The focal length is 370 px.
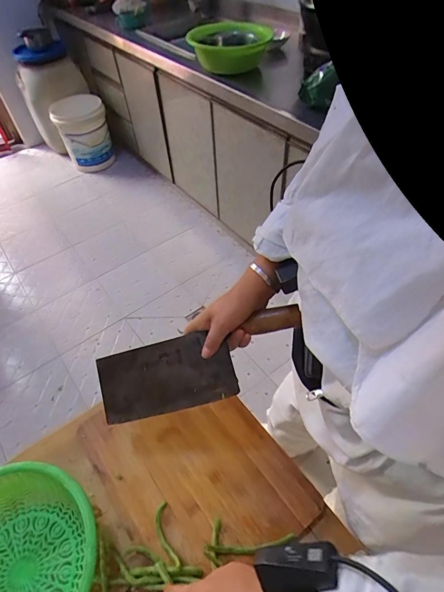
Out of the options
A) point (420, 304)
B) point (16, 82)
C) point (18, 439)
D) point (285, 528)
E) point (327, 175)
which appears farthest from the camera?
point (16, 82)

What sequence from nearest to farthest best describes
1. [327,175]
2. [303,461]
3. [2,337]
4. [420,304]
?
[420,304]
[327,175]
[303,461]
[2,337]

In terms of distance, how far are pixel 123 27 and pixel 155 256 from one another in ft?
3.399

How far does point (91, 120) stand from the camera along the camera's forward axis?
6.817ft

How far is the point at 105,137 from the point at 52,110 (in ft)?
1.011

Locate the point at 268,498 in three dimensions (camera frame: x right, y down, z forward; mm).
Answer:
(63, 278, 500)

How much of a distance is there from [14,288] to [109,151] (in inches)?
40.49

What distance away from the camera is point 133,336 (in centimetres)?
155.3

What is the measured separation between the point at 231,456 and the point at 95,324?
47.07 inches

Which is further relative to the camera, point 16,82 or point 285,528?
point 16,82

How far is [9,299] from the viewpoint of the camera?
171.4 cm

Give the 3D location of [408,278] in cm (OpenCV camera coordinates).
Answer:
(9.9, -0.9, 19.3)

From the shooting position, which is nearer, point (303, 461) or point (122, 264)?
point (303, 461)

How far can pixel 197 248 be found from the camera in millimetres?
1833

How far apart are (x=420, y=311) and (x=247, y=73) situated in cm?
133.8

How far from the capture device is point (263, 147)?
1.230 meters

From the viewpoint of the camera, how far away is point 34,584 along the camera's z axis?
1.553ft

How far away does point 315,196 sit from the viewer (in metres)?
0.254

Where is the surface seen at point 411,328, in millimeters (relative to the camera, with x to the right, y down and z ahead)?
(105, 18, 202)

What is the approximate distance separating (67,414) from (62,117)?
160.6 centimetres

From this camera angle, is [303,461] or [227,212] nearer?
[303,461]

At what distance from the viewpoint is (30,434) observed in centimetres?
132.2

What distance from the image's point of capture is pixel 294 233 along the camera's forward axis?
10.88 inches
